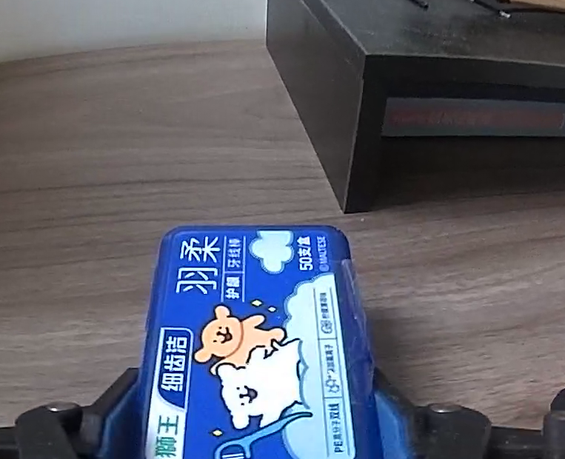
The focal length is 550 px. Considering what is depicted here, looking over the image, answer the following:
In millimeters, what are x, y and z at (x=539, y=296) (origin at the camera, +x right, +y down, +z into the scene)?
(108, 27, 213)

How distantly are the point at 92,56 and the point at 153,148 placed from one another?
13.6 cm

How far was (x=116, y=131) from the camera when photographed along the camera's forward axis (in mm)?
287

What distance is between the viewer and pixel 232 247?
0.158 meters

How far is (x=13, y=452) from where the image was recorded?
8.6 centimetres

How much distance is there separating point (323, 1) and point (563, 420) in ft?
0.676

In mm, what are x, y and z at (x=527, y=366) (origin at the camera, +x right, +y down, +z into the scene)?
(91, 50, 186)

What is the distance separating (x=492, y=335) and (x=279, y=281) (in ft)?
0.317

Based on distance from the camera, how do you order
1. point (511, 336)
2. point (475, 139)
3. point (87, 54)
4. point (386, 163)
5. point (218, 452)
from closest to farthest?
point (218, 452) < point (511, 336) < point (386, 163) < point (475, 139) < point (87, 54)

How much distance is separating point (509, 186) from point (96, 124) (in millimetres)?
226

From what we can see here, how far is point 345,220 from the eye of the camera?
241 millimetres

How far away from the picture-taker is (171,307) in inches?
5.57

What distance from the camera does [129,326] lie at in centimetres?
19.0

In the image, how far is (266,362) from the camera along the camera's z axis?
0.428 ft

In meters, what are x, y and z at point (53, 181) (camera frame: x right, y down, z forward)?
(-0.110, -0.024, 0.251)

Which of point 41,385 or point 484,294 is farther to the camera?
point 484,294

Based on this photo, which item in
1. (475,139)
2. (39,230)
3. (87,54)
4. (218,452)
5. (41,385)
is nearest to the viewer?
(218,452)

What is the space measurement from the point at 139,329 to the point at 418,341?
0.100 meters

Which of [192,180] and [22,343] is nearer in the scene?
[22,343]

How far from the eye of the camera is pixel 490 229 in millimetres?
244

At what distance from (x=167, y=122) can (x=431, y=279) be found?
0.543 feet

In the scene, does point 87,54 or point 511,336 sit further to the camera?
point 87,54

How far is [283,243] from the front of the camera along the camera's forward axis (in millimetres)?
160
